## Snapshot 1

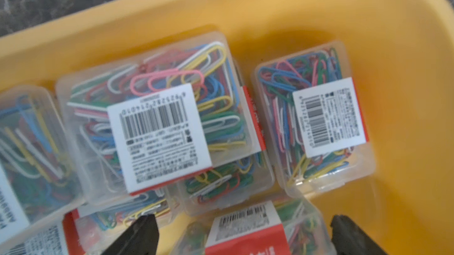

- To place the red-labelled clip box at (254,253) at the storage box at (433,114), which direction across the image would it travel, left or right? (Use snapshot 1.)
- right
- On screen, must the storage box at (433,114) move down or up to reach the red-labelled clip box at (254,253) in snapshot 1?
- down
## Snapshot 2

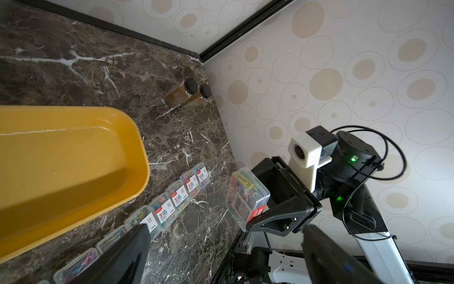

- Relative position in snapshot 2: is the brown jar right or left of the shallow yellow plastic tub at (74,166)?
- right
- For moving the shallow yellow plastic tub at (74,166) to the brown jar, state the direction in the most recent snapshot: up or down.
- up
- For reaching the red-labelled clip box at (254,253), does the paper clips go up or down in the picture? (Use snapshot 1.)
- down
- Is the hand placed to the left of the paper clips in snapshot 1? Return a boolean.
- false
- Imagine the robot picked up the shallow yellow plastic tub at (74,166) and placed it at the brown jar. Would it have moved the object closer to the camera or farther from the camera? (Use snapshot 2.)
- farther
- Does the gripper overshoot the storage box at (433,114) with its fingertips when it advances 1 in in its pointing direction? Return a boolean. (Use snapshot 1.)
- true
